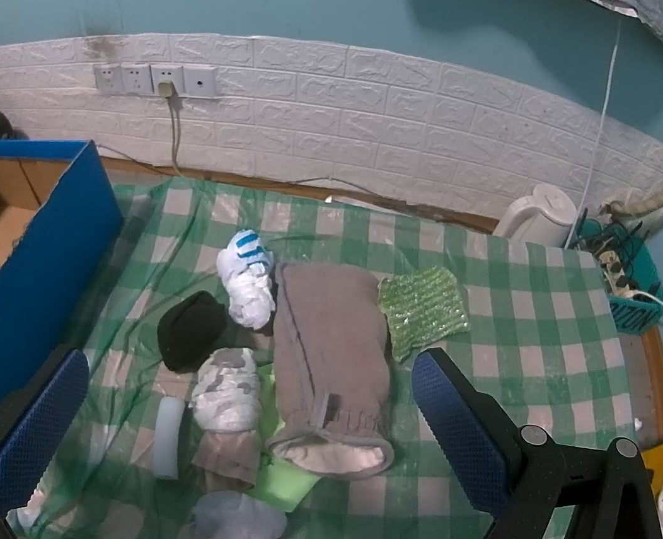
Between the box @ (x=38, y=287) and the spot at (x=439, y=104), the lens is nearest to the box @ (x=38, y=287).
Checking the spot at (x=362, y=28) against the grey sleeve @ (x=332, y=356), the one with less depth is the grey sleeve @ (x=332, y=356).
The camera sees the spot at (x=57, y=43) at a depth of 676 millimetres.
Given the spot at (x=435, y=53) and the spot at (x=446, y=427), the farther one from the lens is the spot at (x=435, y=53).
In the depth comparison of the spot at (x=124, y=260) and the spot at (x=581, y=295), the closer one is the spot at (x=124, y=260).
